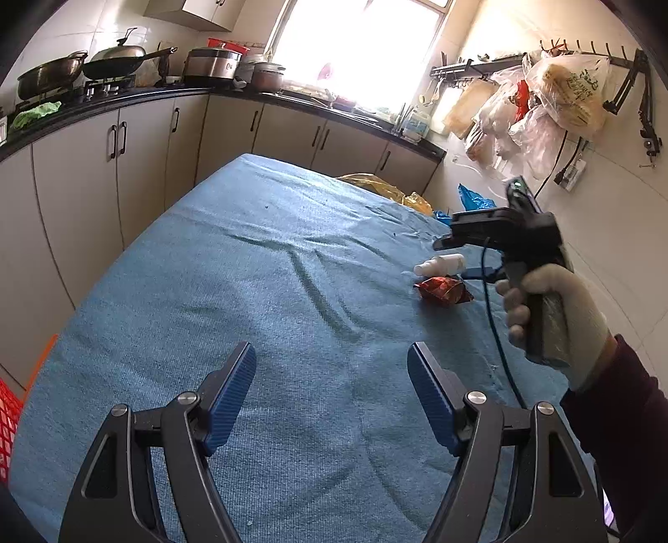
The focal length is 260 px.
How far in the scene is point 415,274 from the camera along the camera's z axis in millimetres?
311

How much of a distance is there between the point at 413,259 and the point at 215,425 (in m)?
0.32

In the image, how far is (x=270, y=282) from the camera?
8.46 inches

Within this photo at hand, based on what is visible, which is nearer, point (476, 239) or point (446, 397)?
point (446, 397)

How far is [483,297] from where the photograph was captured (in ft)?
1.13

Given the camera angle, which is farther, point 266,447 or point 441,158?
point 441,158

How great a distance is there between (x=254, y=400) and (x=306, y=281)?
0.12m

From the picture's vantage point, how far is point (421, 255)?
1.193 ft

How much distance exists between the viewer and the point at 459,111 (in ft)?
3.41

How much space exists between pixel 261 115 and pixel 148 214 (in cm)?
80.6

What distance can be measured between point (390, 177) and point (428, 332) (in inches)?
53.79

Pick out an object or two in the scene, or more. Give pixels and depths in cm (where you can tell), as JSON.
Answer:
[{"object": "bottle", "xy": [442, 264], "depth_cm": 31.3}, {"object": "red crate", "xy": [8, 417]}]

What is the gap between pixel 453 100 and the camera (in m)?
1.21

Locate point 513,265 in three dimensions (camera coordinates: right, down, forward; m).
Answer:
(0.184, -0.013, 0.213)

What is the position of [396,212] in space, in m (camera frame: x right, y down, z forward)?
(0.120, -0.122, 0.458)

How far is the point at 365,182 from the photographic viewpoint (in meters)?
0.92

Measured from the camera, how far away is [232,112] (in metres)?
1.16

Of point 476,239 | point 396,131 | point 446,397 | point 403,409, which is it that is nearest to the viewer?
point 446,397
